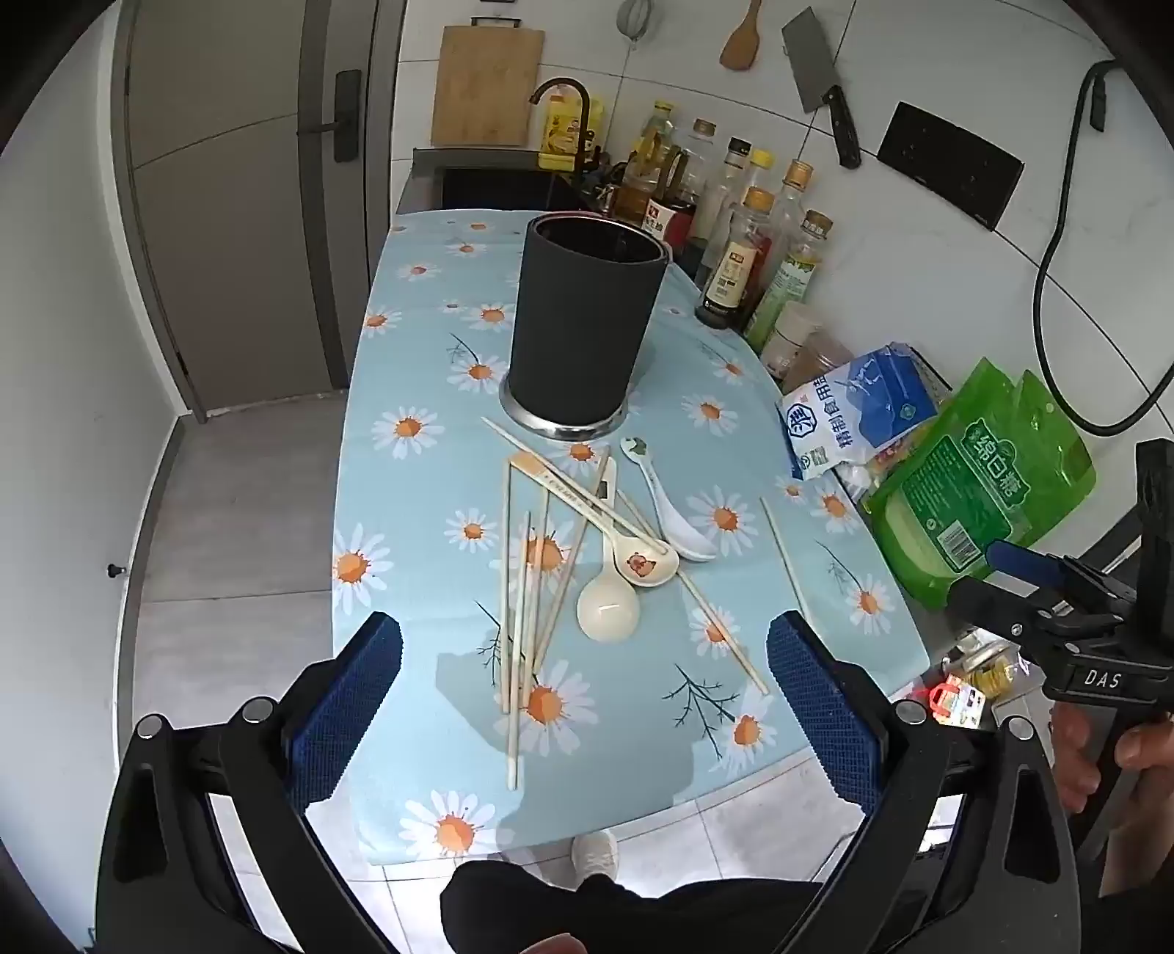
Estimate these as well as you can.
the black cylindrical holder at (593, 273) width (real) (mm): 100
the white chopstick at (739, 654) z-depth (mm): 292
